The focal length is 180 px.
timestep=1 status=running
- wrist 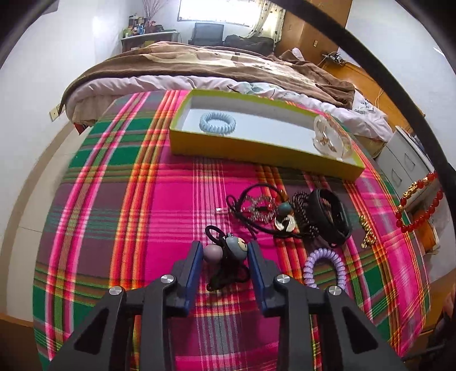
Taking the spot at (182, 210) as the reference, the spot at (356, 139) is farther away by 19.3 centimeters.
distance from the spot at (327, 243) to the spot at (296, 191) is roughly 7.0 centimeters
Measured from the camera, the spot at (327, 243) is 15.6 centimeters away.
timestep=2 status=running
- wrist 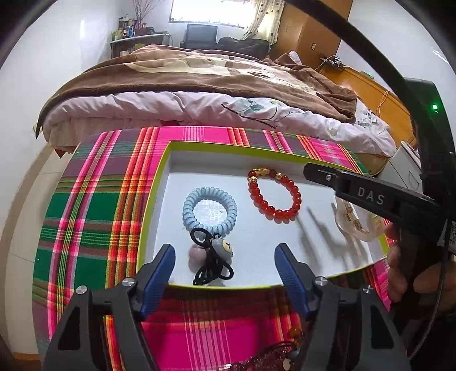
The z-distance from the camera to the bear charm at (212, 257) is 12.9 centimeters.
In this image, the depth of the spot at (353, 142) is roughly 62.6 centimeters.
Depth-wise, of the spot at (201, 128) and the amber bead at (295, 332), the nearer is the amber bead at (295, 332).
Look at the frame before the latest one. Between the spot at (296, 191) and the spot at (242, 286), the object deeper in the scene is the spot at (296, 191).
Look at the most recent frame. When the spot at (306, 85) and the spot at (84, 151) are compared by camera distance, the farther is the spot at (306, 85).
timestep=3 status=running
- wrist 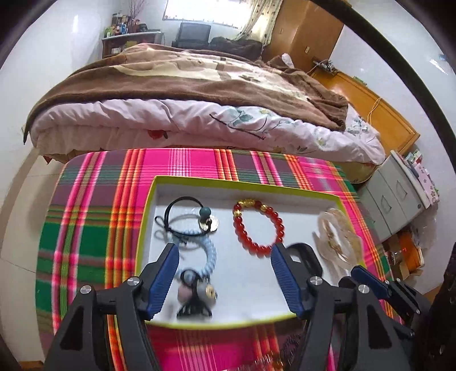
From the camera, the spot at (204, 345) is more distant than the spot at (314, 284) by 5.1 centimeters.
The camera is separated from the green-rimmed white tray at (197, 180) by 19.8 centimeters.
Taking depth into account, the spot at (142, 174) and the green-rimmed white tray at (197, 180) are 8.6 centimeters apart.
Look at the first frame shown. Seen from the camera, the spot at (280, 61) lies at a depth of 136.5 centimeters.
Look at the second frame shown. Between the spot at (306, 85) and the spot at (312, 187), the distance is 136.1 centimeters.
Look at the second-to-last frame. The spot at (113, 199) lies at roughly 16.4 centimeters from the camera.
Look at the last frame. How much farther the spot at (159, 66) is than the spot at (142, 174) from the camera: 37.8 centimeters.
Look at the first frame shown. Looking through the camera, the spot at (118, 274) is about 11.0 centimeters away.
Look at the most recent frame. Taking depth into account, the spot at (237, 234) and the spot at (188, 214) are 6.1 centimeters apart.
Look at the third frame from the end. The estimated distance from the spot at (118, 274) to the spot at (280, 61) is 207.8 centimeters.
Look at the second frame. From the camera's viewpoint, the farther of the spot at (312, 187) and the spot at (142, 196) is the spot at (312, 187).
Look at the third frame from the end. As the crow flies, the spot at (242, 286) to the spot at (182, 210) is 8.4 centimeters.
